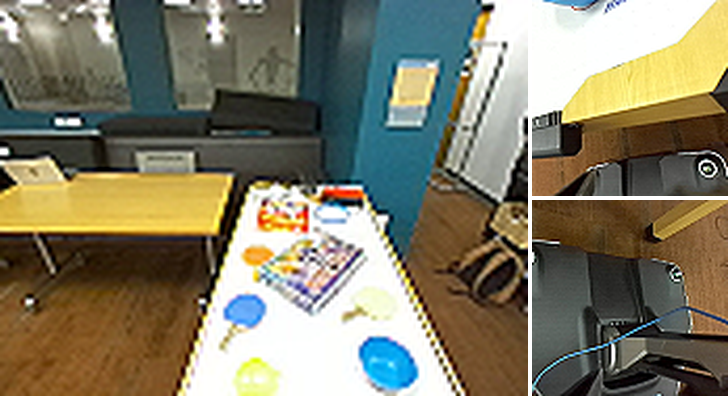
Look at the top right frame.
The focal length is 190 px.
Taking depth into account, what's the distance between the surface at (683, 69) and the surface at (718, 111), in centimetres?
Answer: 7.4 centimetres
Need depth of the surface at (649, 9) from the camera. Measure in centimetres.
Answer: 25.7 centimetres
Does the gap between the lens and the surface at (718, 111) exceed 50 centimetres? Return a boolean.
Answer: false
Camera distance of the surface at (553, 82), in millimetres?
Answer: 362 millimetres
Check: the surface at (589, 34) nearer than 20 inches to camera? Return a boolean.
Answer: true
